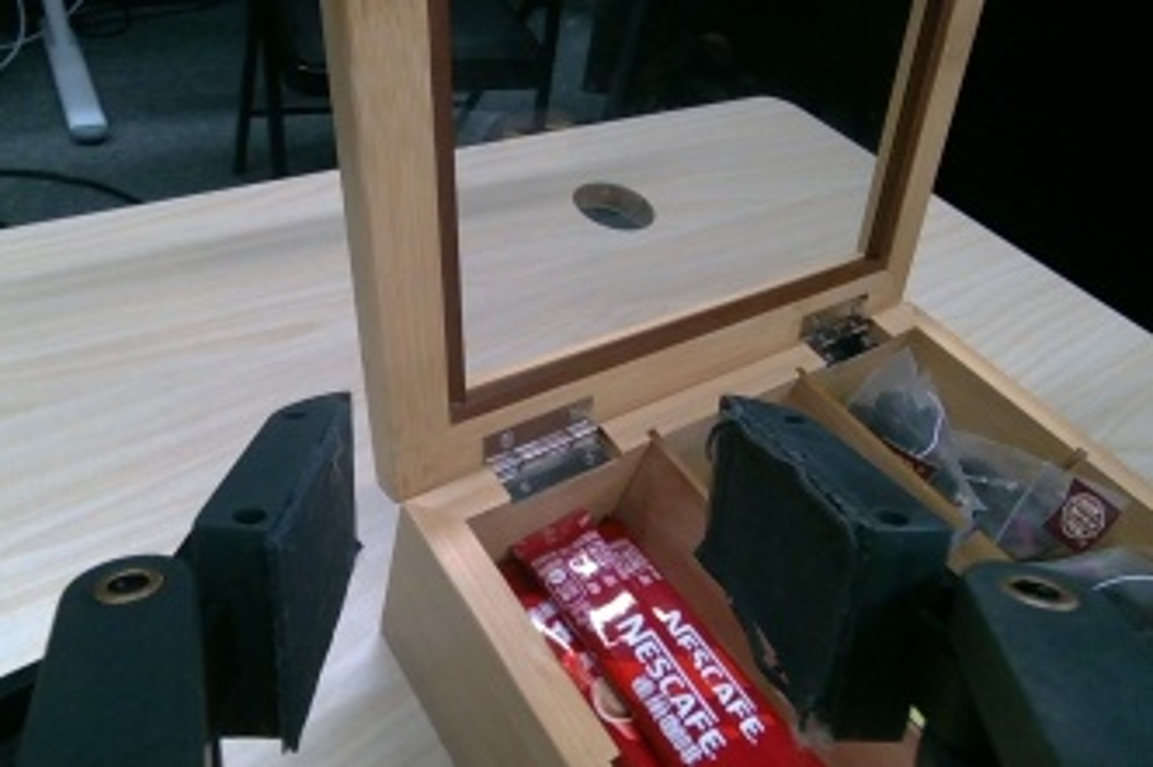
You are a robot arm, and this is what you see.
From the image, the width of the hinge at 546,449 is estimated at 2 centimeters.
